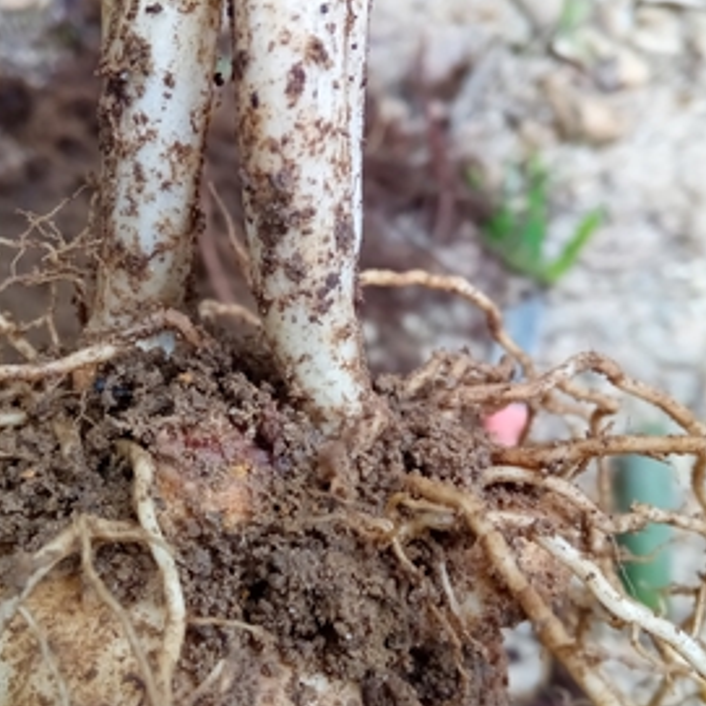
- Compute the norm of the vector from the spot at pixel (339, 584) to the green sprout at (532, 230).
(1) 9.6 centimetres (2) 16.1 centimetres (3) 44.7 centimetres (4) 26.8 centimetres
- 4
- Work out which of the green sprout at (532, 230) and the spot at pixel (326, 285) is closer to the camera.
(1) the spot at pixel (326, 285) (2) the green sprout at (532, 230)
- 1
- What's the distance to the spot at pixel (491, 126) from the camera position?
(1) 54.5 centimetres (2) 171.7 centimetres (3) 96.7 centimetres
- 1
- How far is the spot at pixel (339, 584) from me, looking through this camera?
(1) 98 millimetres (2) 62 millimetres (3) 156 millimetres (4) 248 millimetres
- 4
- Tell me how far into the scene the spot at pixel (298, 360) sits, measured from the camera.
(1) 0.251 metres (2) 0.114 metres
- 1
